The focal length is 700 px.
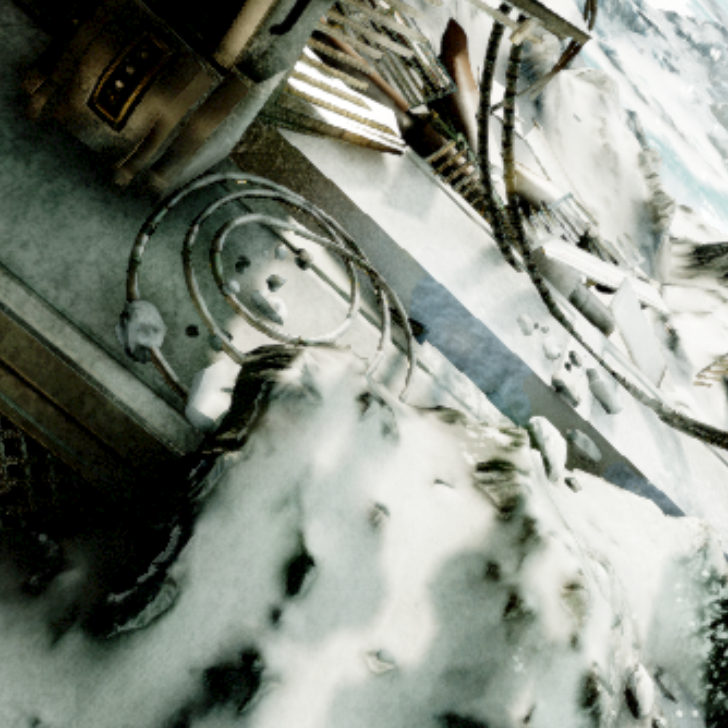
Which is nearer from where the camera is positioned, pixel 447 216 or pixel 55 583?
pixel 55 583

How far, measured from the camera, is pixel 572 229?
11.9 ft

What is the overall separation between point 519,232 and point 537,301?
329 mm

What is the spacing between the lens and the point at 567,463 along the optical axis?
254 cm

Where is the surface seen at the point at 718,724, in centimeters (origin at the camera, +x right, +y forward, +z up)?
(116, 231, -116)

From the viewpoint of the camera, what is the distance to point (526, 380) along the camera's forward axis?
2.63 metres

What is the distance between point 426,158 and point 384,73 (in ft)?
3.10

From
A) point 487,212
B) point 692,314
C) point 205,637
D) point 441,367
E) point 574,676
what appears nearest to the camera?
point 205,637

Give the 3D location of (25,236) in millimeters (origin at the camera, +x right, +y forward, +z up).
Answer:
(-801, 1733, 315)

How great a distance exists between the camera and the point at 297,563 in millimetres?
1647

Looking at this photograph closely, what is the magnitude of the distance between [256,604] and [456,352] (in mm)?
1168

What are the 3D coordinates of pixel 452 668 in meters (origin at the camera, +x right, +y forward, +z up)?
(0.22, 1.73, -0.71)

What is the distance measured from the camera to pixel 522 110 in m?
4.79

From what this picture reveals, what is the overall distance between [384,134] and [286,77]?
57 centimetres

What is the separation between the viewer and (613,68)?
31.2 feet

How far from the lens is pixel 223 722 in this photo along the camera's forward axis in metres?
1.52

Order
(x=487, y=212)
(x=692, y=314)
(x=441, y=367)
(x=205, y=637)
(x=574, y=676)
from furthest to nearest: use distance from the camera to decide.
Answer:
(x=692, y=314) > (x=487, y=212) > (x=441, y=367) > (x=574, y=676) > (x=205, y=637)

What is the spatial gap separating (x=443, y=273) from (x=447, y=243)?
0.19 meters

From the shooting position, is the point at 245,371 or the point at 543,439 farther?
the point at 543,439

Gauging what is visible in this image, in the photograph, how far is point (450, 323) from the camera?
99.4 inches

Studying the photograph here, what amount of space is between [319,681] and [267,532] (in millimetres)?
334

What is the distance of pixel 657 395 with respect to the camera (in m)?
3.18

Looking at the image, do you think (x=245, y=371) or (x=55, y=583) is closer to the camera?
(x=55, y=583)
